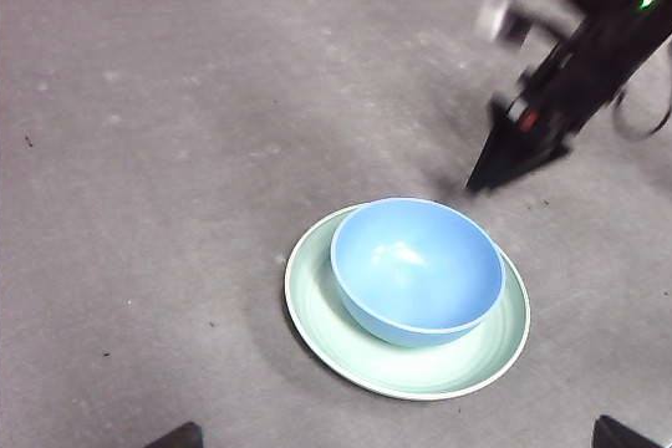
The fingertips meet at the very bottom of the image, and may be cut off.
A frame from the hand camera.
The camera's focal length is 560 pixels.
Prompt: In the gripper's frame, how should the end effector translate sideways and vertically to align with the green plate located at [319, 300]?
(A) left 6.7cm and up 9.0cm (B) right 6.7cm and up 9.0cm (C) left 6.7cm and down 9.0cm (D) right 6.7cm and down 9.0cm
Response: C

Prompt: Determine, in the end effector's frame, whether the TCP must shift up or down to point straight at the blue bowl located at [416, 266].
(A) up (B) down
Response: B

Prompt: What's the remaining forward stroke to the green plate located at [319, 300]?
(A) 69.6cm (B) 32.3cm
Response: B

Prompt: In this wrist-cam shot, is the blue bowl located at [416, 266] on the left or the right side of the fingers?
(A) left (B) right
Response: B

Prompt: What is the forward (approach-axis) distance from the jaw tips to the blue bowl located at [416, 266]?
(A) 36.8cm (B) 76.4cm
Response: A

